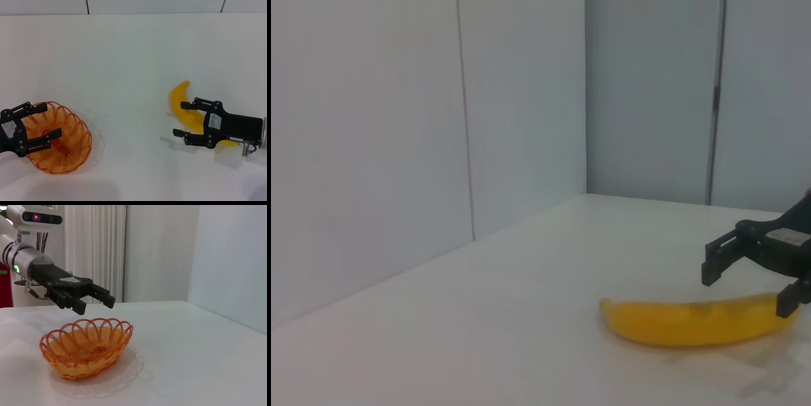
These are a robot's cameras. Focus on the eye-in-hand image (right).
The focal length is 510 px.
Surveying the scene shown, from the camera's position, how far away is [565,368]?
424 mm

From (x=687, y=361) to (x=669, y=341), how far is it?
0.097 feet

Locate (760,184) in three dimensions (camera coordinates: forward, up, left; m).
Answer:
(0.903, 0.036, -0.393)

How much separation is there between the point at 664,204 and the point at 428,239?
1.503 feet

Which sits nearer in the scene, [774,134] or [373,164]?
[373,164]

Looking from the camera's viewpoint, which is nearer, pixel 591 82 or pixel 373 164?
pixel 373 164

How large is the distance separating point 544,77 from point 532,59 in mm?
48

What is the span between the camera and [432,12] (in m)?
0.64

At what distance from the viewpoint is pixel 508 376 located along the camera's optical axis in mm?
416

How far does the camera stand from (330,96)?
54.0cm

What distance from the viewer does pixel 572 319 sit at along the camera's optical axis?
50.8 cm

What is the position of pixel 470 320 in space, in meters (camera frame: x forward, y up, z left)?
(0.516, -0.115, 0.065)

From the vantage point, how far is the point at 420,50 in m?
0.64

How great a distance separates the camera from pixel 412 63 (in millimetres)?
629

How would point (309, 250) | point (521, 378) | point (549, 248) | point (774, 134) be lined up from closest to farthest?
1. point (521, 378)
2. point (309, 250)
3. point (549, 248)
4. point (774, 134)

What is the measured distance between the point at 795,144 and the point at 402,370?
2.397 ft

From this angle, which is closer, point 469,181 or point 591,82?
point 469,181

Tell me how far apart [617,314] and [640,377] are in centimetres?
8.4

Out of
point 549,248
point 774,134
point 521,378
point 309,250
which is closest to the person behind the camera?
point 521,378

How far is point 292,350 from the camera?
473mm

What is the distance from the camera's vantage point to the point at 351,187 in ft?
1.89

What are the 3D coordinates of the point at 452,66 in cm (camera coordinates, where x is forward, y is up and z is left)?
(68.8, 18.5, 11.0)

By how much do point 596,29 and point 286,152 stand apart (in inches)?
26.59
